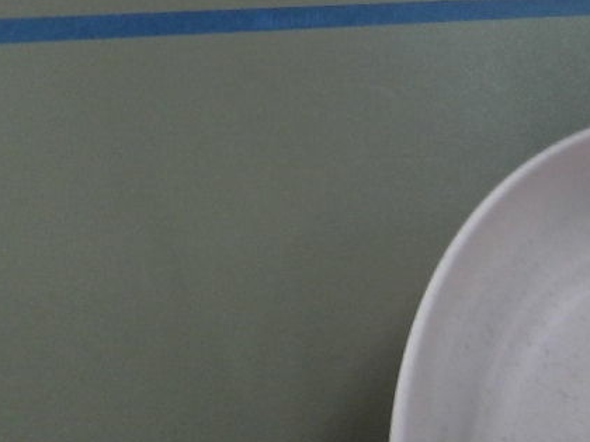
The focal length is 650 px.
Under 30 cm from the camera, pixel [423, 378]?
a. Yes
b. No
a.
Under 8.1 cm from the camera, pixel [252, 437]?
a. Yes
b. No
b.
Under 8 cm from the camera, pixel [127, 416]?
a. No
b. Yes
a.
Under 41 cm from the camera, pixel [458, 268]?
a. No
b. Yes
b.
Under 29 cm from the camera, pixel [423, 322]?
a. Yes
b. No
a.
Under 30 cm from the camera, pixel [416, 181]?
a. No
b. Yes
b.
